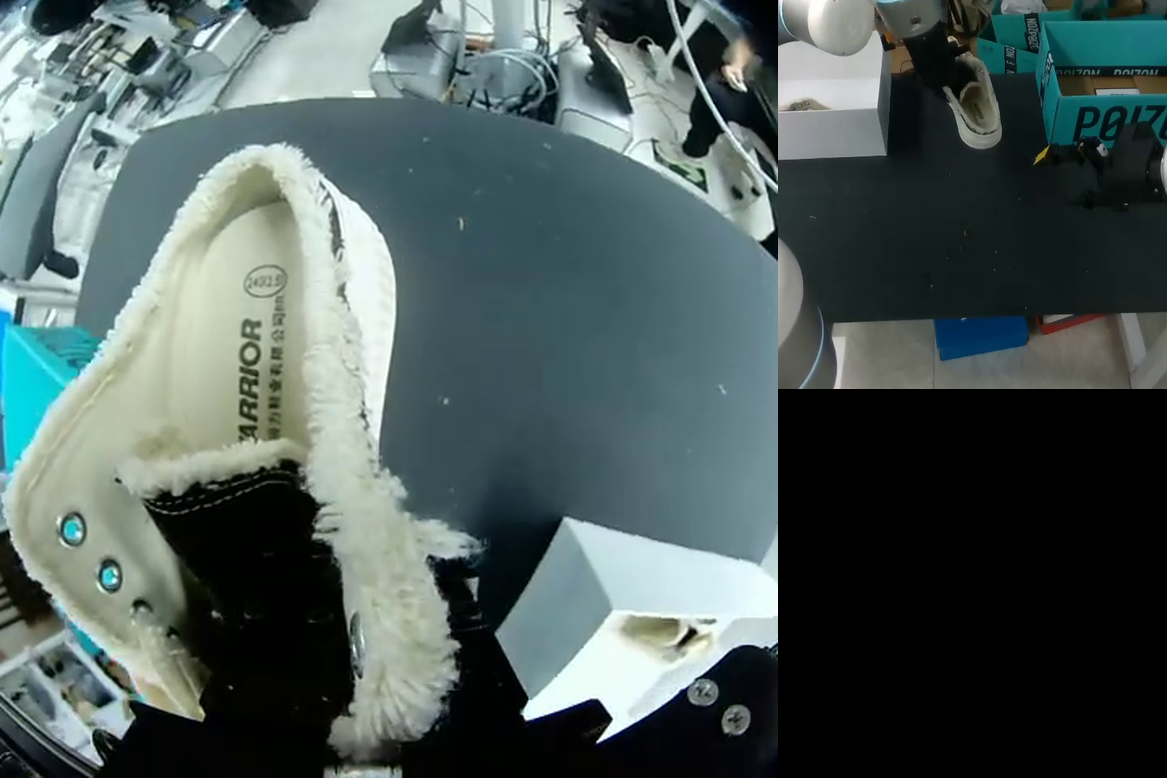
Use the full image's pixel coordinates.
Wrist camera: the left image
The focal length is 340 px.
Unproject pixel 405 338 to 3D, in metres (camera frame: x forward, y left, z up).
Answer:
(0.298, -0.015, 0.045)

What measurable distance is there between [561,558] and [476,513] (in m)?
0.09

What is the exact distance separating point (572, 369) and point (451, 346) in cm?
11.1

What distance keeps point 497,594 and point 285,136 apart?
0.56 meters

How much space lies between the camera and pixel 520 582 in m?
0.29

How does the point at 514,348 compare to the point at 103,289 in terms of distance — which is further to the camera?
the point at 103,289

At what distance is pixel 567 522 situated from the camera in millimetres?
268

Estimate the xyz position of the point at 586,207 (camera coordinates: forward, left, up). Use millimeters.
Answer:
(253, -190, 171)

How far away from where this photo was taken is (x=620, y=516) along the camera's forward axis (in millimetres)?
262

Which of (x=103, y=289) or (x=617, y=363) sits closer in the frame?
(x=617, y=363)

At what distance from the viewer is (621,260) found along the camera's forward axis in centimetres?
25.0

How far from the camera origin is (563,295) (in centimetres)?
26.6

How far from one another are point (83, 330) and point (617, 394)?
0.74 meters

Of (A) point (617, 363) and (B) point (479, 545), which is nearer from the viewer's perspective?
(A) point (617, 363)

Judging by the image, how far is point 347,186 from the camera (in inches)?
11.78

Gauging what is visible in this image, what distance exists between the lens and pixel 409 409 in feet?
0.99

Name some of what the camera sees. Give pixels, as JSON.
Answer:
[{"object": "pale insole", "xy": [245, 347]}, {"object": "black tongue", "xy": [245, 553]}]

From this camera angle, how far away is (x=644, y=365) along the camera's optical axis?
0.827 feet
